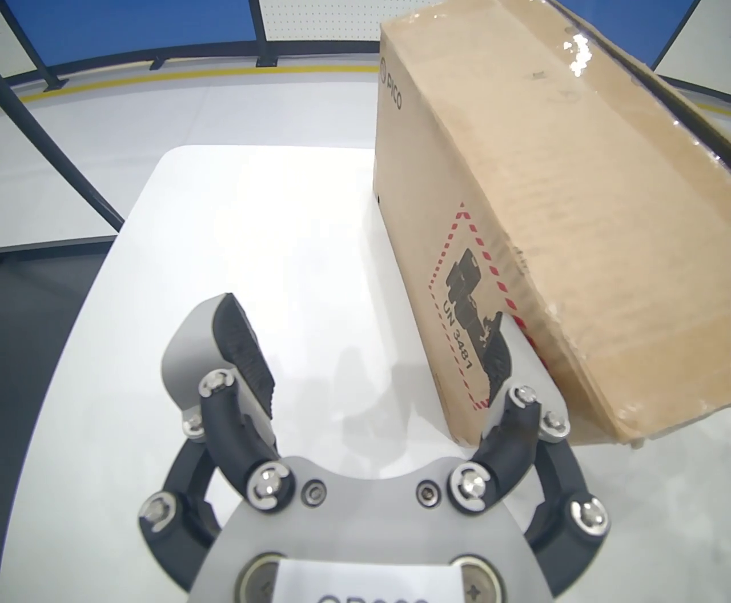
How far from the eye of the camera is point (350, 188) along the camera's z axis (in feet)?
1.143

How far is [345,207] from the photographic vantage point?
333 millimetres

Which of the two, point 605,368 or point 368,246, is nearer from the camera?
point 605,368

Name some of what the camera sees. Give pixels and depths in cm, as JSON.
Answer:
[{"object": "box", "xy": [543, 200], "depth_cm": 11.2}]

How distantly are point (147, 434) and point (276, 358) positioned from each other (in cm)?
11.8

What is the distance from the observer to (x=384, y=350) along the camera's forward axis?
0.838 ft

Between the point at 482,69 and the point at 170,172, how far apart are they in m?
0.389

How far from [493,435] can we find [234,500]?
21.6 centimetres

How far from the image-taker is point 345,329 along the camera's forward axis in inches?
10.35

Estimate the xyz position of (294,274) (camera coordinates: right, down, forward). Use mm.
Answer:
(-81, -29, 288)

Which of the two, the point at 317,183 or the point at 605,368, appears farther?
the point at 317,183

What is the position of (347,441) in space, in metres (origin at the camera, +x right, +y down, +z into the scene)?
(-0.019, 0.114, 0.219)

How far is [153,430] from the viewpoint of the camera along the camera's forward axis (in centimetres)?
21.5

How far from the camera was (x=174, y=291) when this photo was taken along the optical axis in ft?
0.894

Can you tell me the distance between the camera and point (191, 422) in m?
0.081

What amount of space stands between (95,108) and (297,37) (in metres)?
1.268

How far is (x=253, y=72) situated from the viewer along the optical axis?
5.324ft
